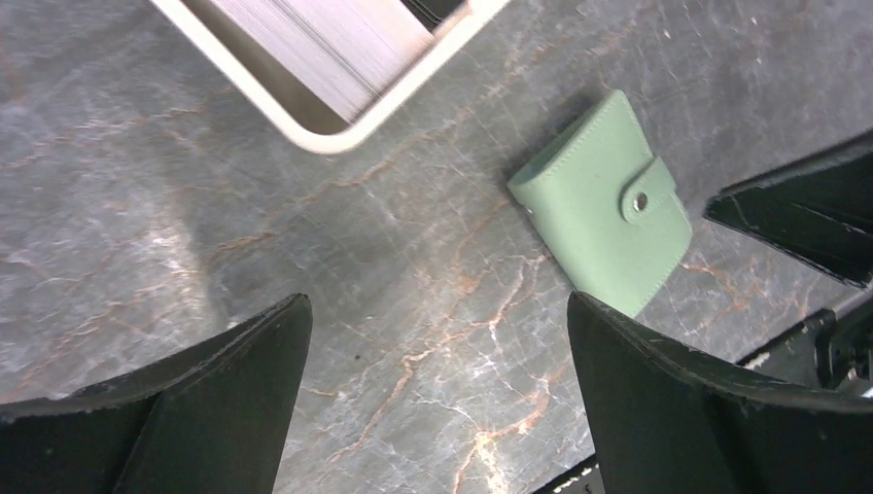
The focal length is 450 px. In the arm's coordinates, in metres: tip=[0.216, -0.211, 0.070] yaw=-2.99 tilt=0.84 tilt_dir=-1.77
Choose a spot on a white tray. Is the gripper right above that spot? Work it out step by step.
White tray: pixel (459, 28)
Spot straight below the gripper: (391, 275)
Gap right in the image ~ 0.008 m
Gap up in the image ~ 0.089 m
Image right, in the arm's axes = (cos(yaw), sin(yaw)) = (cos(-2.99), sin(-2.99)) = (-0.989, -0.151)
Image up, in the arm's axes = (-sin(yaw), cos(yaw)) = (0.151, -0.989)
Move = gap right * image right + gap up * image up = 0.008 * (-0.989, -0.151) + 0.089 * (0.151, -0.989) = (0.006, -0.089) m
Target = tip + move = (0.216, -0.211) + (0.006, -0.089) = (0.222, -0.300) m
Distance to move = sqrt(0.006**2 + (-0.089)**2) = 0.089 m
Lined up (within 0.02 m)? 0.089 >= 0.02, so no
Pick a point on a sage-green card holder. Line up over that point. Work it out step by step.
Sage-green card holder: pixel (592, 187)
Spot straight below the gripper: (391, 275)
Gap right in the image ~ 0.094 m
Gap up in the image ~ 0.040 m
Image right, in the arm's axes = (cos(yaw), sin(yaw)) = (cos(-2.99), sin(-2.99)) = (-0.989, -0.151)
Image up, in the arm's axes = (-sin(yaw), cos(yaw)) = (0.151, -0.989)
Move = gap right * image right + gap up * image up = 0.094 * (-0.989, -0.151) + 0.040 * (0.151, -0.989) = (-0.087, -0.054) m
Target = tip + move = (0.216, -0.211) + (-0.087, -0.054) = (0.129, -0.265) m
Distance to move = sqrt((-0.087)**2 + (-0.054)**2) = 0.102 m
Lined up to begin with (within 0.02 m)? 0.102 >= 0.02, so no
